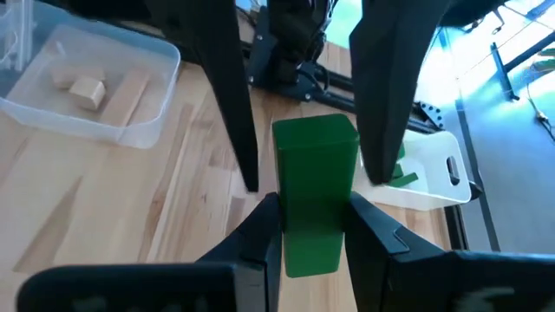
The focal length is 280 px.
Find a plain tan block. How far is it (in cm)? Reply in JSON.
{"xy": [120, 107], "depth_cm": 39.2}
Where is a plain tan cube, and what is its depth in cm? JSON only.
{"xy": [88, 90], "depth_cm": 37.2}
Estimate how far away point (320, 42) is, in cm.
42.9
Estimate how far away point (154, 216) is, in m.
0.365
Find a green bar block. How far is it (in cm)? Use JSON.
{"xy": [315, 139], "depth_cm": 8.1}
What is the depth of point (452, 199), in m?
0.457
